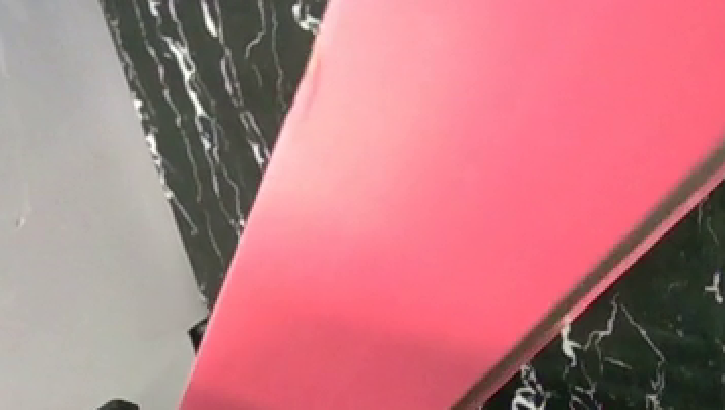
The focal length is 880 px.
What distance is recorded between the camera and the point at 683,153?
74 millimetres

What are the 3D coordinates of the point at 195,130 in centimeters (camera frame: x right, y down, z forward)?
(-13.5, -5.8, 71.2)

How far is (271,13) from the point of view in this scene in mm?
587

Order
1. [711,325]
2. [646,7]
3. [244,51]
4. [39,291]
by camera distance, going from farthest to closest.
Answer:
[39,291]
[244,51]
[711,325]
[646,7]

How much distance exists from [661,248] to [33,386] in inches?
21.78

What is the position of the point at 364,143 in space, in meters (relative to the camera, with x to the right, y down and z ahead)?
(0.000, -0.006, 0.087)

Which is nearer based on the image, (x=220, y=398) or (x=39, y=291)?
(x=220, y=398)

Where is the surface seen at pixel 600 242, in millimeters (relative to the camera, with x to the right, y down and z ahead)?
(21, 4, 81)

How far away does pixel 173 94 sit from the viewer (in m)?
0.715

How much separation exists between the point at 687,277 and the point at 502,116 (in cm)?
39.3

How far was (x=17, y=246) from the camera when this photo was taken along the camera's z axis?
0.731 meters

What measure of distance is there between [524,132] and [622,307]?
0.423m

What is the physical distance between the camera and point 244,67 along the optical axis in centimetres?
63.1

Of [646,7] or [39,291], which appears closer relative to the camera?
[646,7]

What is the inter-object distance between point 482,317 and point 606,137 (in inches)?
0.90

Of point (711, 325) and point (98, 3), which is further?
point (98, 3)

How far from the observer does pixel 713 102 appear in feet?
0.233

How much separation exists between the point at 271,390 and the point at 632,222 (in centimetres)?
4.8

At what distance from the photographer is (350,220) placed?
91 millimetres

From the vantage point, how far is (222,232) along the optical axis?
748 mm

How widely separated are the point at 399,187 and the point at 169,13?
0.619 meters

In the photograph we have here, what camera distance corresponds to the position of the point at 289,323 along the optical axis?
0.325ft

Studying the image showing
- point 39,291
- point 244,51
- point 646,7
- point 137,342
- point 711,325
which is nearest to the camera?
point 646,7
